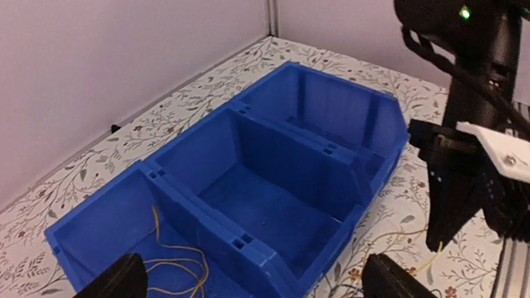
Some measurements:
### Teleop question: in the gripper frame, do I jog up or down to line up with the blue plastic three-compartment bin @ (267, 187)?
In the end effector's frame, the vertical direction toward the blue plastic three-compartment bin @ (267, 187) is down.

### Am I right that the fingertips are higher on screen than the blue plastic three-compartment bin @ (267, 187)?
No.

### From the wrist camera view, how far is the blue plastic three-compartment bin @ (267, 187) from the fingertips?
The fingertips are 36.1 cm from the blue plastic three-compartment bin @ (267, 187).

